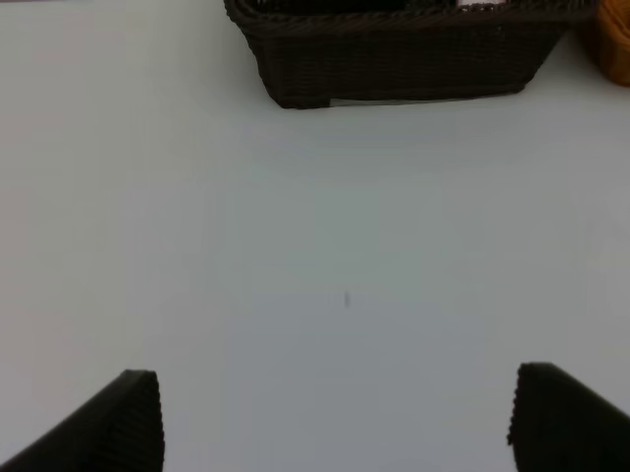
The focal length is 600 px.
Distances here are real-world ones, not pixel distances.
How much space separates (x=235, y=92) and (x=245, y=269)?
20.1 cm

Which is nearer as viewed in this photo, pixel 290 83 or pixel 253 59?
pixel 290 83

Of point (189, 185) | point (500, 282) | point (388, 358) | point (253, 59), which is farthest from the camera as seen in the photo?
point (253, 59)

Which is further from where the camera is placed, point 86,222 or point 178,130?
point 178,130

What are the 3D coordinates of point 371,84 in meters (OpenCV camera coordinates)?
(0.049, -0.132, 0.523)

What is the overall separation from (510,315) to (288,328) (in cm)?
15.5

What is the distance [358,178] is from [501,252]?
0.422 feet

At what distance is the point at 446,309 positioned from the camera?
16.58 inches

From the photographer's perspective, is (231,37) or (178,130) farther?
(231,37)

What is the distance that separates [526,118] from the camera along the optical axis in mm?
547

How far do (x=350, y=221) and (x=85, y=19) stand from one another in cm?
37.1

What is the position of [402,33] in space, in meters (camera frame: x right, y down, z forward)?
(0.069, -0.159, 0.473)

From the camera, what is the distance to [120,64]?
1.899ft

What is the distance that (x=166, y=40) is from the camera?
60.4 centimetres

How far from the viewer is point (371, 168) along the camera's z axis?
1.652 ft

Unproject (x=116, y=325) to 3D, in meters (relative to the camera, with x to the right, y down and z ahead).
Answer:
(-0.134, 0.061, 0.407)

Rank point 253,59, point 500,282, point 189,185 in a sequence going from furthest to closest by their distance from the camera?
1. point 253,59
2. point 189,185
3. point 500,282

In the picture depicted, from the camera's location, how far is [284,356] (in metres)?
0.40

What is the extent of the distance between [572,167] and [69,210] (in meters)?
0.41

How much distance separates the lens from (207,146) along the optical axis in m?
0.52

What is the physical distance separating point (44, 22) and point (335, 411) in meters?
0.50

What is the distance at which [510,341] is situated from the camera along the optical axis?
40.7 centimetres

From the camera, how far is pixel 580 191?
494 mm
